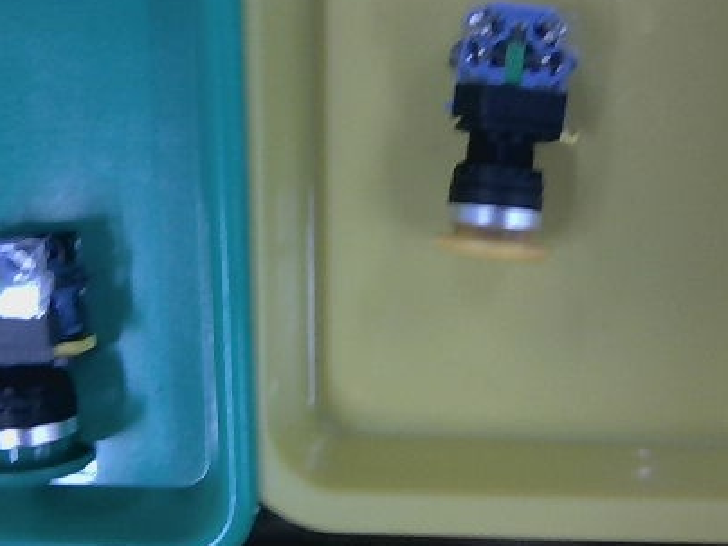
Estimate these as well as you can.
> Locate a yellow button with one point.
(x=507, y=132)
